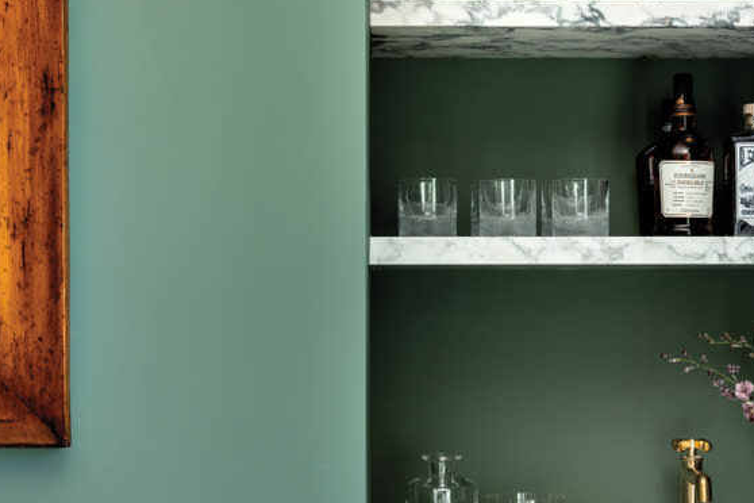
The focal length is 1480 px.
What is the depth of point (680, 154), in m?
2.357
